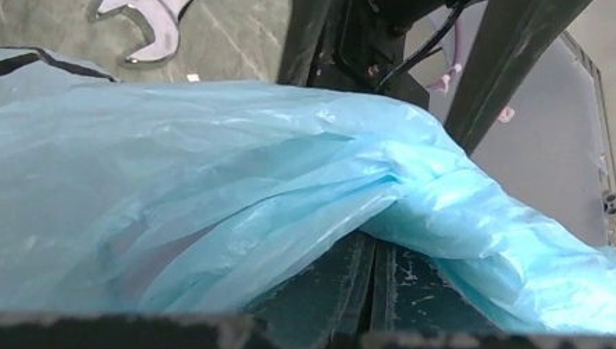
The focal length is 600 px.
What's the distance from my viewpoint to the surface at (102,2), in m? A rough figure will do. 0.35m
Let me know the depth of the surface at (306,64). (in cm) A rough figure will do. 14cm
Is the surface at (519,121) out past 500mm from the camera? yes
